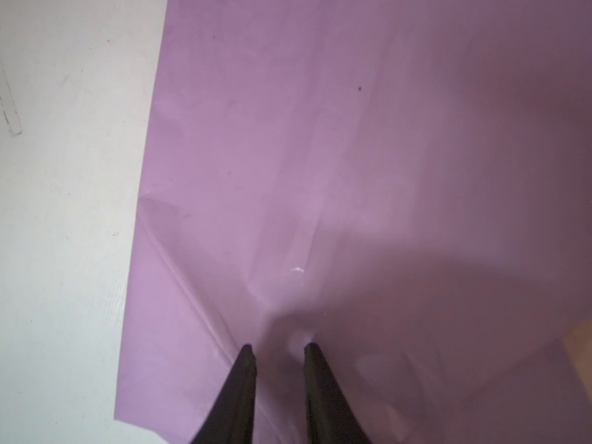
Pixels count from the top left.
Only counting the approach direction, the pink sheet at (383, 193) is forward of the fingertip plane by 1.0 inches.
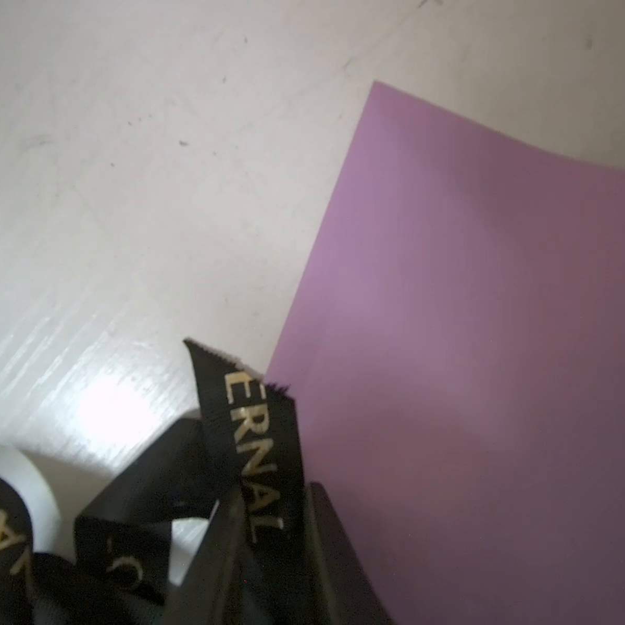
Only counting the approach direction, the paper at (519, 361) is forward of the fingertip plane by 0.6 inches.
